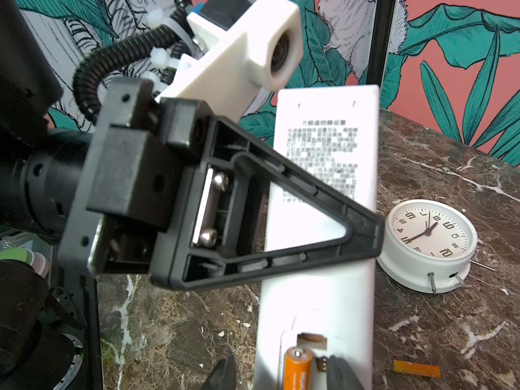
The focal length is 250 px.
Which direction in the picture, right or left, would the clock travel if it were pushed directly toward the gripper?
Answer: Left.
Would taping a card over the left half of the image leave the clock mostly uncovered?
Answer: Yes.
